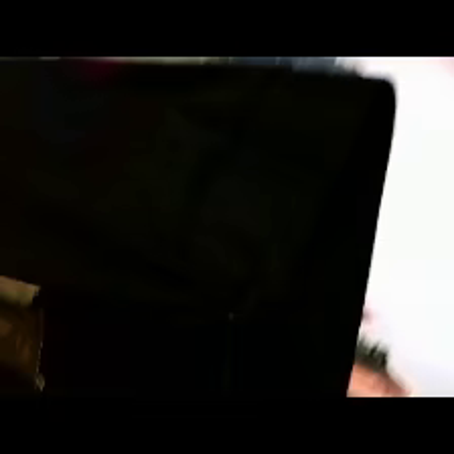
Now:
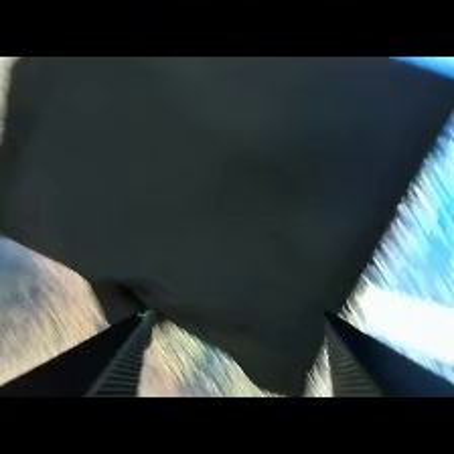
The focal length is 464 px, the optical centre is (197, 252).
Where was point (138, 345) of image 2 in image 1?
on the gripper
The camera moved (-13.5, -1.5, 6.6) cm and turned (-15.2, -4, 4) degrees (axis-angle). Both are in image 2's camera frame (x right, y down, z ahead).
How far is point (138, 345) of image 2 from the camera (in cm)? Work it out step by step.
In image 1: it moves with the camera, so can't triangulate
Depth by eye: about 15.0 cm
